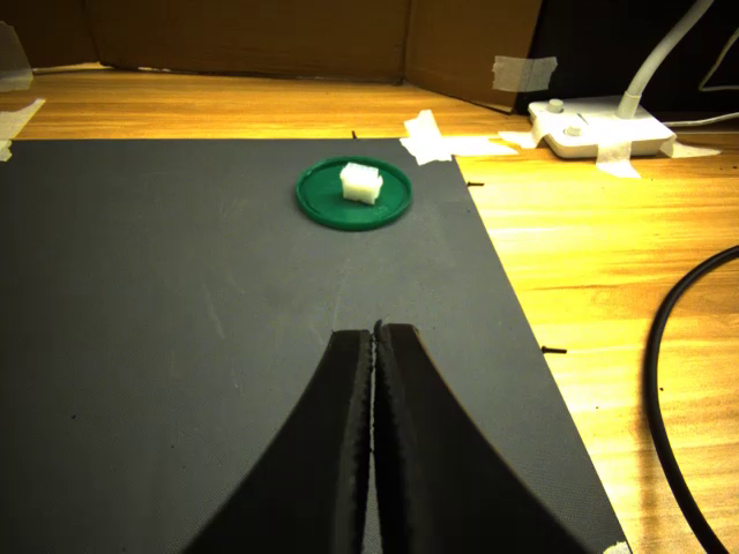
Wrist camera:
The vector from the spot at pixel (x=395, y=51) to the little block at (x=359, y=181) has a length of 26.2 cm.
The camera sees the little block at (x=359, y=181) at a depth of 53.5 cm.
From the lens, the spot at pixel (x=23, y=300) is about 43.6 cm away.
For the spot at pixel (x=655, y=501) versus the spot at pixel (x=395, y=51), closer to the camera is the spot at pixel (x=655, y=501).
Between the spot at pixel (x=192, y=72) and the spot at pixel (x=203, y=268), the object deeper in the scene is the spot at pixel (x=192, y=72).
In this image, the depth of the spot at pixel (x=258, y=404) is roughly 37.8 cm.
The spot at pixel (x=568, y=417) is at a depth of 38.1 cm.
